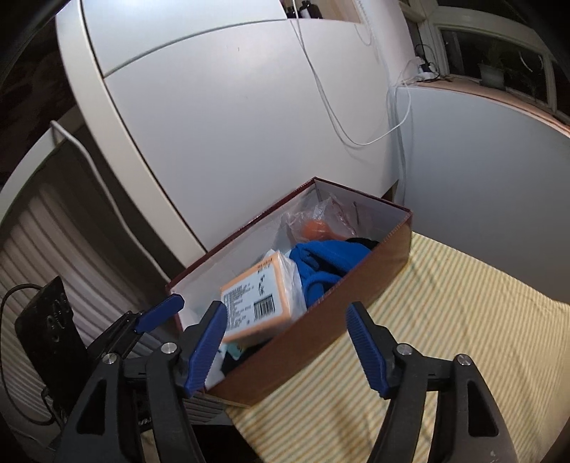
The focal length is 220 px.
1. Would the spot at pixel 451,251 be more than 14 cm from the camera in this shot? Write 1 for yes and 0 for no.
1
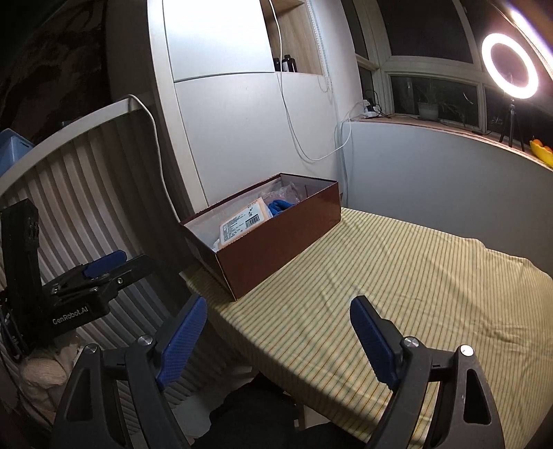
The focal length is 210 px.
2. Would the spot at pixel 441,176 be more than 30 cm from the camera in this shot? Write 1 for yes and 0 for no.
1
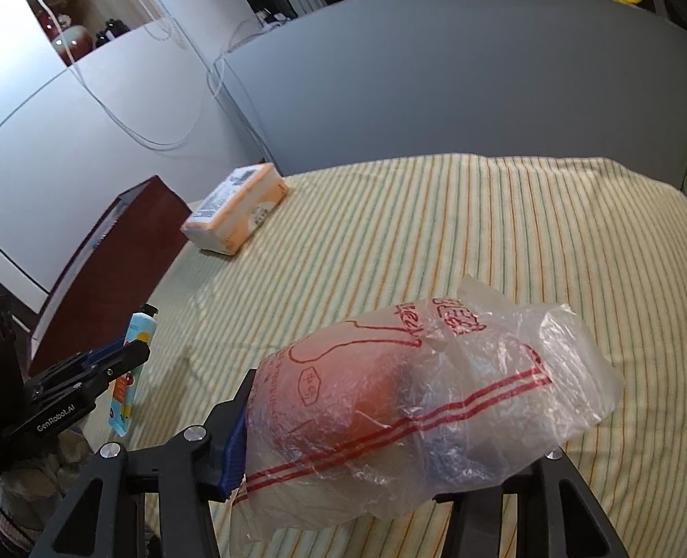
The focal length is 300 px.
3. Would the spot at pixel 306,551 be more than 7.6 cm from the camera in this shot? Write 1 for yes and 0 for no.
1
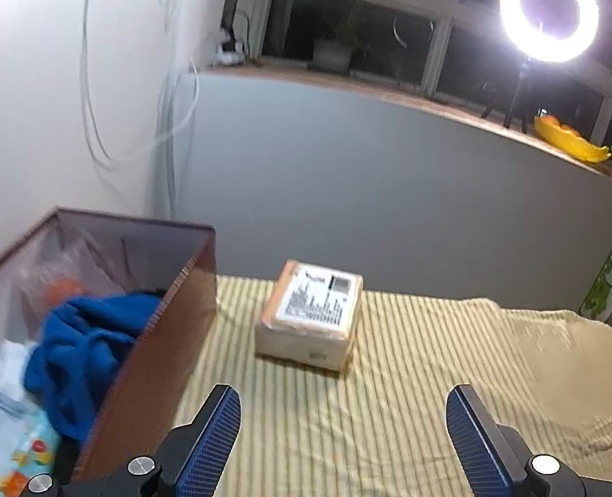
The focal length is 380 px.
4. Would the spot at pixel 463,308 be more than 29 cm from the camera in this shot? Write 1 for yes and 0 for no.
1
